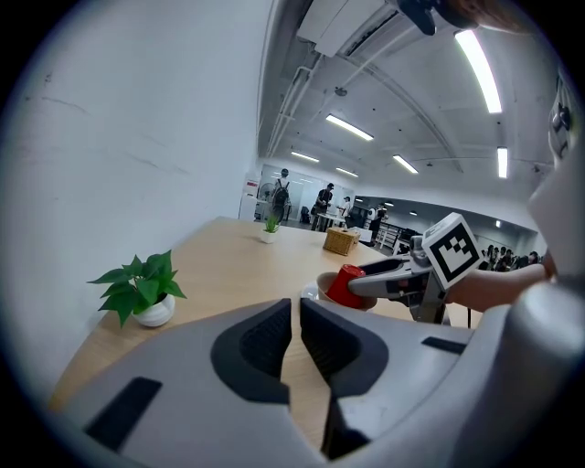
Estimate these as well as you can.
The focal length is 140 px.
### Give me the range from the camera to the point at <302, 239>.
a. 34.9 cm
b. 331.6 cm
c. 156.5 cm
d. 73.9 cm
d

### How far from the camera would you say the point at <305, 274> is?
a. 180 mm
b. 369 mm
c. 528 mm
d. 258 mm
b

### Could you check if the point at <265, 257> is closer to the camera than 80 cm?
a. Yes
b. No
a

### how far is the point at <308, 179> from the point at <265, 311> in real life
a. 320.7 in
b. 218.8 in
b

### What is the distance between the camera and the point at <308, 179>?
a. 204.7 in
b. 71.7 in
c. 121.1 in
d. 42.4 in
a

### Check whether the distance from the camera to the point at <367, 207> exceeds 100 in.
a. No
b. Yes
b

